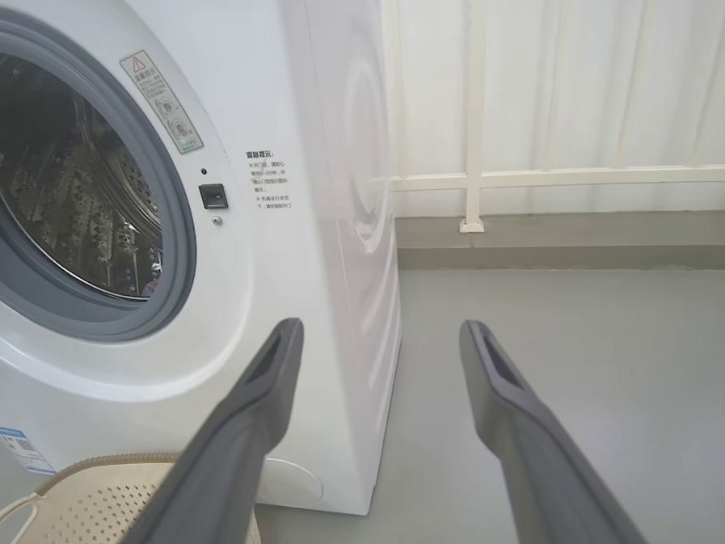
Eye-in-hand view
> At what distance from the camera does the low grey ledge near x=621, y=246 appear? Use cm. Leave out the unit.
107.8
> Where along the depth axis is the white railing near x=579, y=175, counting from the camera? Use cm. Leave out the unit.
115.5
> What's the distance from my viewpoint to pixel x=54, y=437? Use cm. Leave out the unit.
56.9
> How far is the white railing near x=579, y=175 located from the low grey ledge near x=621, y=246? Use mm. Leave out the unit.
238
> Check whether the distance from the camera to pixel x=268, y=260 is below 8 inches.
no
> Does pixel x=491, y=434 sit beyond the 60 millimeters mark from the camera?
yes
